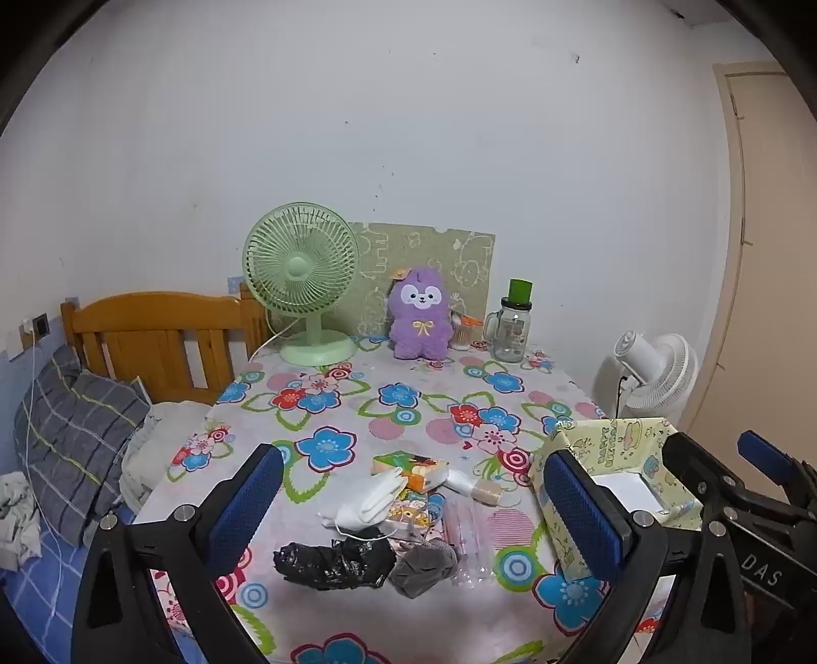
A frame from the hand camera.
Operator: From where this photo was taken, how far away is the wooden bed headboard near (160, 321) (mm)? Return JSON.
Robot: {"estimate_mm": 693}
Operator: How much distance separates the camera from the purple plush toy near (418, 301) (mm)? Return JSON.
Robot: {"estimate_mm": 687}
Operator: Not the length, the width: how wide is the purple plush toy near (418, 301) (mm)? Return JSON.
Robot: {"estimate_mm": 128}
